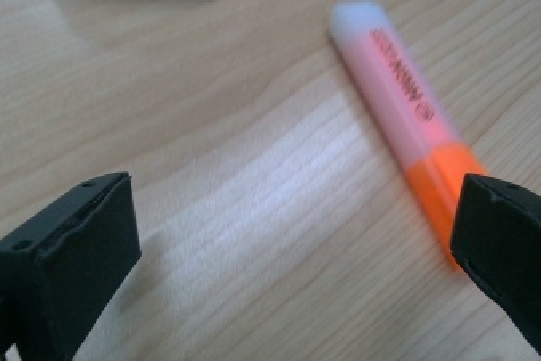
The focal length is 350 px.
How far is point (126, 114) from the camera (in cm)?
12.9
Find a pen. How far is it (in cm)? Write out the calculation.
Pixel: (436, 158)
Endpoints: (388, 141), (443, 112)
Size in the image = √((443 − 388)² + (141 − 112)²) = 62 px
True size ≈ 2.2 cm
Distance from the camera = focal length × true size ÷ size in the image = 350 × 2.2 ÷ 62 = 12.4 cm
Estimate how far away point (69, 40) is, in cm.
14.1
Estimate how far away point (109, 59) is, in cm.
13.9
